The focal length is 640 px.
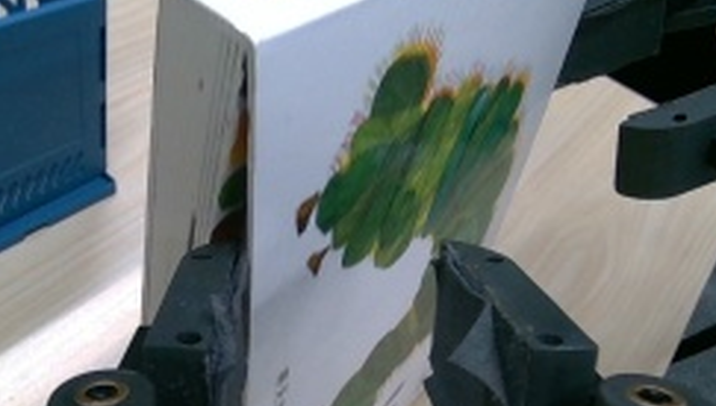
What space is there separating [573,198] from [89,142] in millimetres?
264

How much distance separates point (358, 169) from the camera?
0.13 metres

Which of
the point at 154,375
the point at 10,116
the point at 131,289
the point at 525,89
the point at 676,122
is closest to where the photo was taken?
the point at 154,375

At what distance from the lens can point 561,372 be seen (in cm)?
6.6

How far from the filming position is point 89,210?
277mm

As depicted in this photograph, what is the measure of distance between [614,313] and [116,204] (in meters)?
0.24

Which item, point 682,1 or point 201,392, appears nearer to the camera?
point 201,392

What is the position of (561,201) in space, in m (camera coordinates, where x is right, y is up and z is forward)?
(0.113, 0.000, 0.376)

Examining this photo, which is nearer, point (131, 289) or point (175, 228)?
point (175, 228)

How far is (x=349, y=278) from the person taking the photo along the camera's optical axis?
149 millimetres

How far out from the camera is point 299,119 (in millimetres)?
106

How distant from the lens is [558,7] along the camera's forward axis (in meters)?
0.18

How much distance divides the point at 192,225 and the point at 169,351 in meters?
0.05

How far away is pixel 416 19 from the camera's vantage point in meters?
0.12

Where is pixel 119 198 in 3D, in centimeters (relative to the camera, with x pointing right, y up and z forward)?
(-11.1, 0.2, 28.8)

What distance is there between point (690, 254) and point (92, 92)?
32.5cm

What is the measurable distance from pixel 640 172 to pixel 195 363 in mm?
126

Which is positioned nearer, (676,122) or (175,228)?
(175,228)

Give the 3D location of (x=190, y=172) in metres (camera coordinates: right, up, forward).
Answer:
(-0.031, 0.006, 0.116)

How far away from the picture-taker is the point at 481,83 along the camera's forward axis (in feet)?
0.53

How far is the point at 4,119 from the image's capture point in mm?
222

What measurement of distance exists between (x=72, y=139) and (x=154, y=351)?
0.21 m

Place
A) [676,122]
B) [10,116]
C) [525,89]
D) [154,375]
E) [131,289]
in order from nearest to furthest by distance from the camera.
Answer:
[154,375] < [676,122] < [525,89] < [10,116] < [131,289]
